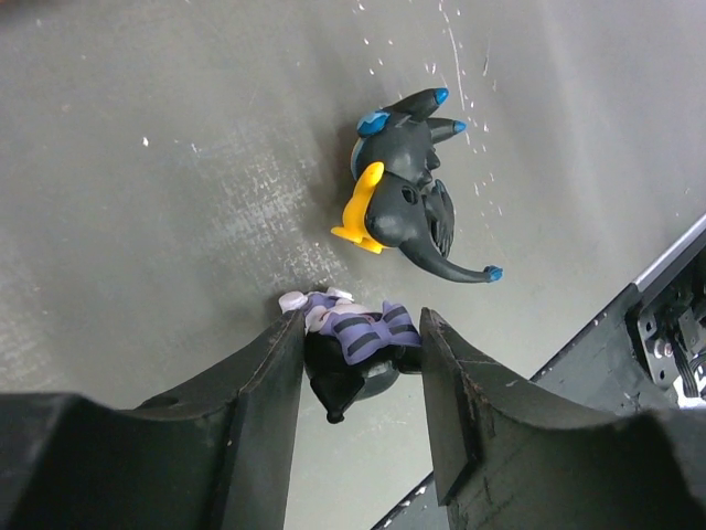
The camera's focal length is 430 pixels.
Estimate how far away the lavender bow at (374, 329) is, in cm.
13.8
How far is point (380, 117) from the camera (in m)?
0.157
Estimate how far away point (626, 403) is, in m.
0.290
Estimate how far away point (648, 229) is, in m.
0.303
